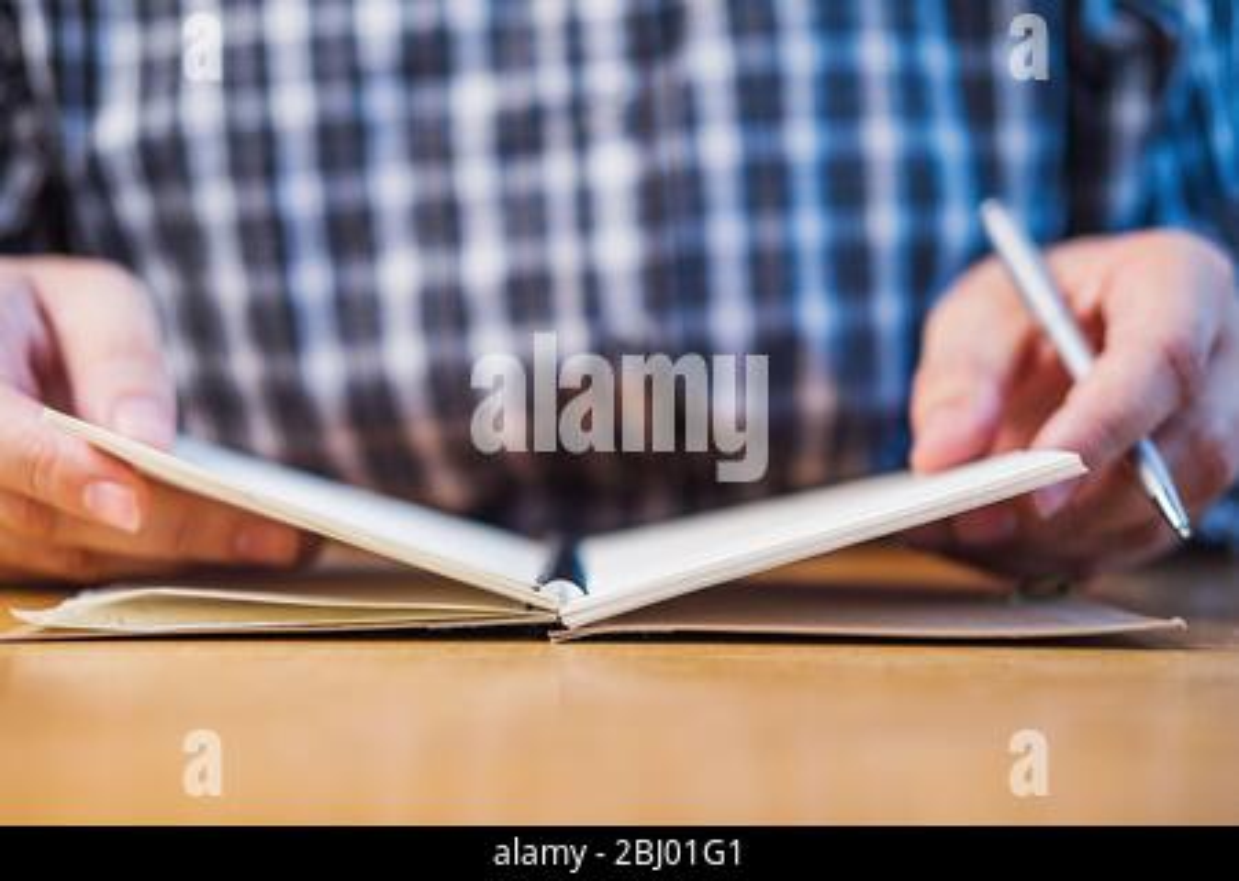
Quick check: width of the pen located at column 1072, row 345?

The pen located at column 1072, row 345: about 1 cm.

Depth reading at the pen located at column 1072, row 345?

It's about 66 cm away.

